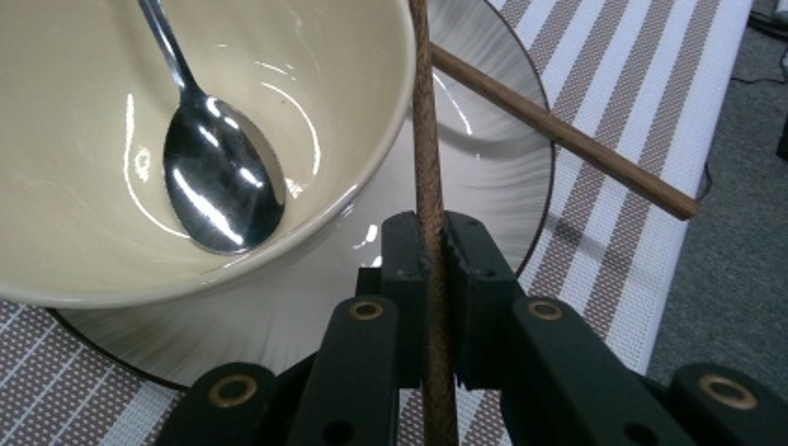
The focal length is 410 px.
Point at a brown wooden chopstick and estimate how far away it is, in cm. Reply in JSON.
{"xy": [569, 138], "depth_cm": 13.7}
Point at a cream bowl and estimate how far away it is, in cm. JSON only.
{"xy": [305, 60], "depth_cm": 14.5}
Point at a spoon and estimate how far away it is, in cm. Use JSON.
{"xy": [222, 171], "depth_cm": 11.8}
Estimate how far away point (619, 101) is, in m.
0.192
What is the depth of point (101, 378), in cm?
13.2
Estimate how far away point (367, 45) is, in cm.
11.8
